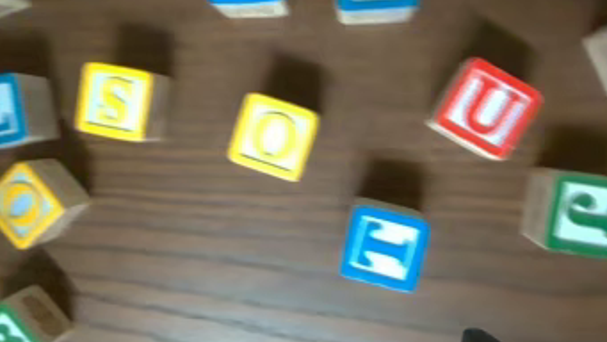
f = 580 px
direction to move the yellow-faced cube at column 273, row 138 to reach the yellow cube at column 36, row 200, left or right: left
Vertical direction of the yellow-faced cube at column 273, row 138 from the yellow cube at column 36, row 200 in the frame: up
